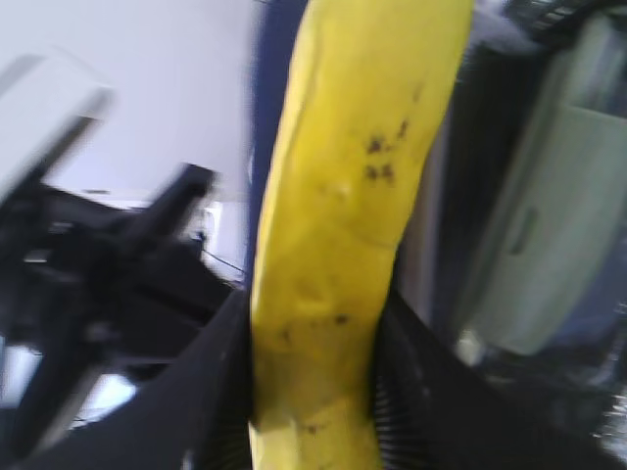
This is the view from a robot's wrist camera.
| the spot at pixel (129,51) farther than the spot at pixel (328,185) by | 61.3 cm |
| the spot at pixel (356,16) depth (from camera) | 8.0 cm |
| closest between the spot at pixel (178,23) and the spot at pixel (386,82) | the spot at pixel (386,82) |
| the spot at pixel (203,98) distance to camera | 74.7 cm |
